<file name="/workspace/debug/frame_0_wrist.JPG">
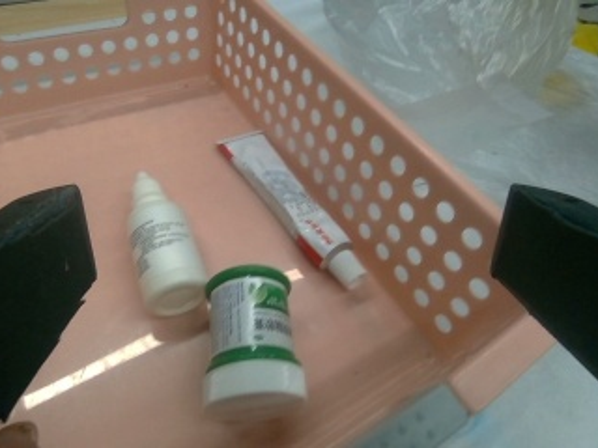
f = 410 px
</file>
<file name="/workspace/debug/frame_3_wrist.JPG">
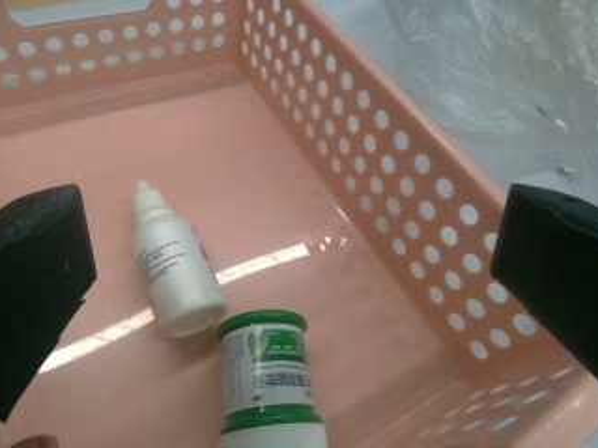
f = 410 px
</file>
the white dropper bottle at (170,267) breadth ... 2.7 cm
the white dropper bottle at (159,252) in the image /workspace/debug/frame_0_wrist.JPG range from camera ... 18.4 cm
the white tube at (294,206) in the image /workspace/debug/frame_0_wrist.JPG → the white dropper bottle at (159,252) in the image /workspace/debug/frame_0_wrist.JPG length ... 8.0 cm
